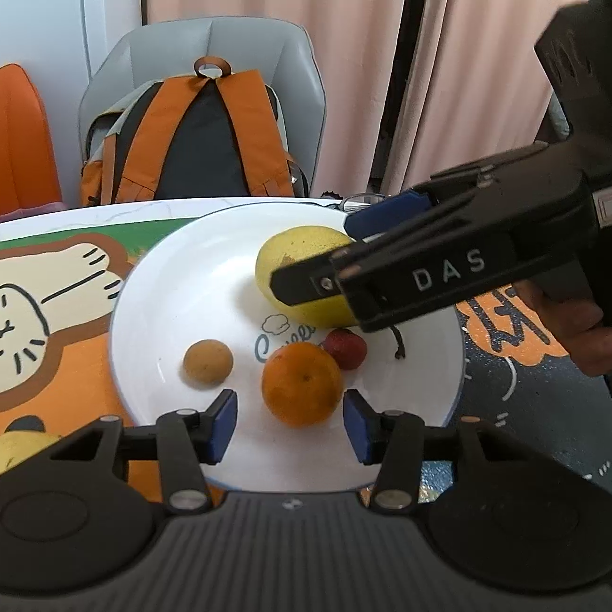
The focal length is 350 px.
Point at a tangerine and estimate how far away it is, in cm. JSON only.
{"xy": [301, 381], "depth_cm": 16.9}
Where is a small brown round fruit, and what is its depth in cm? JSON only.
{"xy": [206, 362], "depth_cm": 18.7}
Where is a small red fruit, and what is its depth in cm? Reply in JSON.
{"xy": [348, 349], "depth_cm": 20.0}
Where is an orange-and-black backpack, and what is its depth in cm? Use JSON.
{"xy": [181, 137], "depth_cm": 47.7}
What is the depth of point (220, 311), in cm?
23.0
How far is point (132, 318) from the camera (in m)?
0.191
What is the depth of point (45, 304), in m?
0.233
